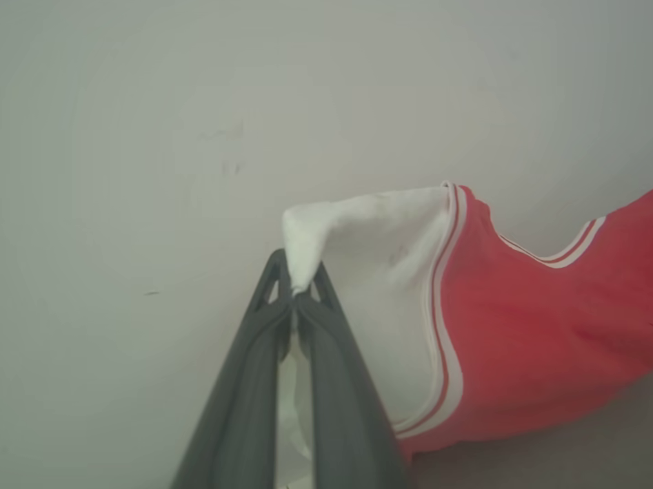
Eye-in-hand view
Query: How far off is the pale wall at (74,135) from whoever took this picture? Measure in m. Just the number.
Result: 0.259
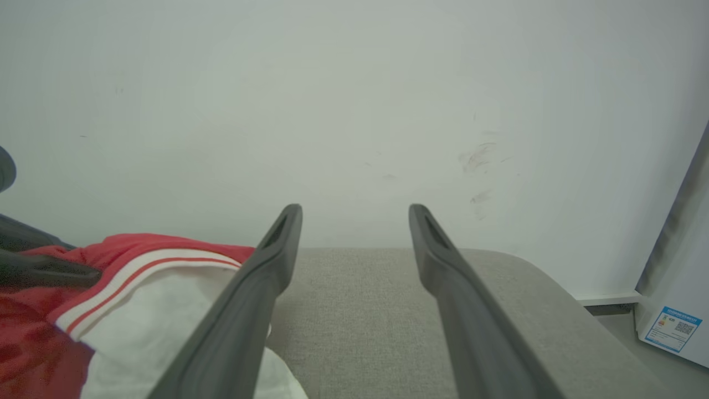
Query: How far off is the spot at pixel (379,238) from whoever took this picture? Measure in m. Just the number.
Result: 0.639
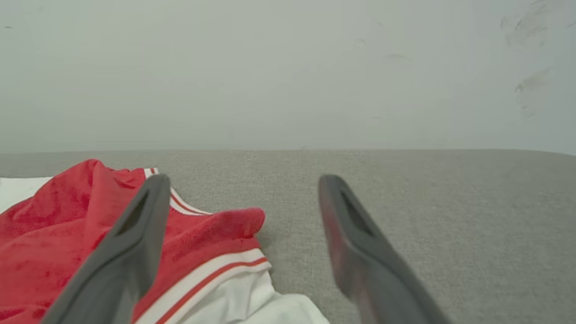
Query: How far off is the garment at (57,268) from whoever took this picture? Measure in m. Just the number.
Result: 0.225
